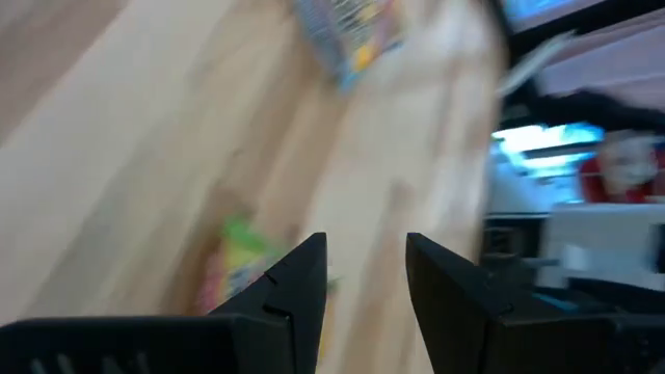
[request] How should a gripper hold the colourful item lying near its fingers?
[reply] Grip it gently so it doesn't get crushed or torn.
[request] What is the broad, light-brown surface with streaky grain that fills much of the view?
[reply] a wooden tabletop
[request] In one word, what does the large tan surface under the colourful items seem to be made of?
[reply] wood
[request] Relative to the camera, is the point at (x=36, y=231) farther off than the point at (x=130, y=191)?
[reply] nope
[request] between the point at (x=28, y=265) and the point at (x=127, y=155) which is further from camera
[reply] The point at (x=127, y=155) is farther.
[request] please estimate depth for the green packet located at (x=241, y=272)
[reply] Somewhere near 20.9 centimeters.
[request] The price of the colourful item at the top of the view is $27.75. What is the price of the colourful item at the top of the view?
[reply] $27.75
